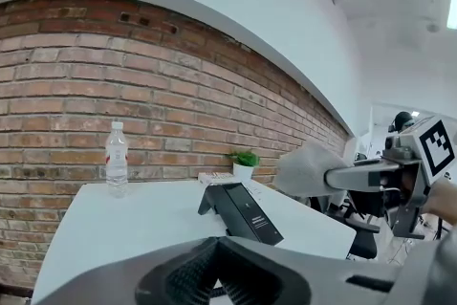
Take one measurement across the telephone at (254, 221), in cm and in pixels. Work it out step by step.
Real span ≈ 21.4 cm
Edge pixels: (206, 188), (281, 240)
Apparent span = √((281 - 206)² + (240 - 188)²) = 91 px
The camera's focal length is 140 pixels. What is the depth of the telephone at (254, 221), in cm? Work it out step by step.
Depth = focal length · real span / apparent span = 140 · 21.4 / 91 = 32.9 cm
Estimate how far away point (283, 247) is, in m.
0.303
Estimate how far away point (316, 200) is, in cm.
92.2
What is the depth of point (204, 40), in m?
0.507
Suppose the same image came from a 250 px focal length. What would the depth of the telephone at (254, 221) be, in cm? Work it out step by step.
Depth = focal length · real span / apparent span = 250 · 21.4 / 91 = 58.8 cm
